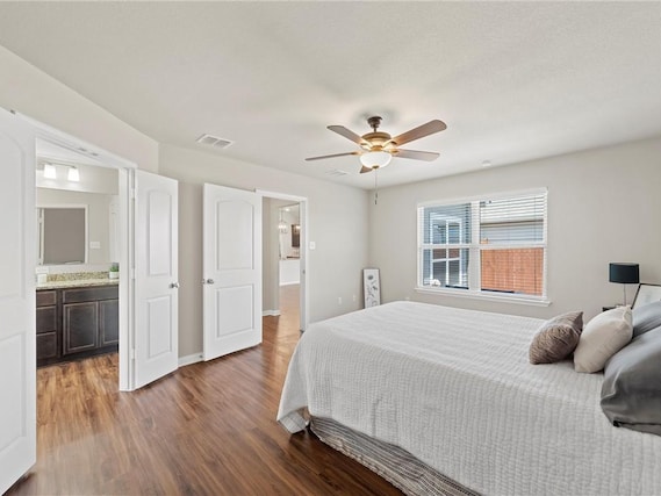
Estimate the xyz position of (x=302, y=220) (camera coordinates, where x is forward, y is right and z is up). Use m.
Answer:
(4.90, -0.46, 0.45)

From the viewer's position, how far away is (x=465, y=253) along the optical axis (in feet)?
16.2

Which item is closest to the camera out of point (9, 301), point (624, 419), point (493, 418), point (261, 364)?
point (624, 419)

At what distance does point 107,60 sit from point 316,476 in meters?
2.82

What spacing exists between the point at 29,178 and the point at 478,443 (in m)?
2.79

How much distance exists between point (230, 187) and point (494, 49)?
10.1 feet

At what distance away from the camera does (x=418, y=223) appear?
17.5 feet

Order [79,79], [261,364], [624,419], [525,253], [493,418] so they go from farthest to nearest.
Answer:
[525,253] > [261,364] > [79,79] > [493,418] > [624,419]

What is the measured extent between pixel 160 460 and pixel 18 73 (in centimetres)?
255

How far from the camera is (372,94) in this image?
2.26 meters

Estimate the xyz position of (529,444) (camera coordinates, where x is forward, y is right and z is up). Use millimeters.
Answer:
(1220, 794, -787)

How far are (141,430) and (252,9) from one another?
277 cm

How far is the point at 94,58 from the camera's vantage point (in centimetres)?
183

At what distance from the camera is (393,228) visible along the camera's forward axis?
5679mm

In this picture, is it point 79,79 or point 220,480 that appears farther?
point 79,79

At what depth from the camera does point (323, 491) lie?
1637mm

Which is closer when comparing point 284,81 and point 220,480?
point 220,480

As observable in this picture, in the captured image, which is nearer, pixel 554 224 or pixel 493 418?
pixel 493 418

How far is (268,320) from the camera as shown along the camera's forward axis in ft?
18.4

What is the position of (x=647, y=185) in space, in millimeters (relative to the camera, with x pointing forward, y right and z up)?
(3321, 3427, 679)

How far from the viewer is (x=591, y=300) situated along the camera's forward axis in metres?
3.71

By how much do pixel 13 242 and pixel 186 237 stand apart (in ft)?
6.07

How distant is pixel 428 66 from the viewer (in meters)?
1.93
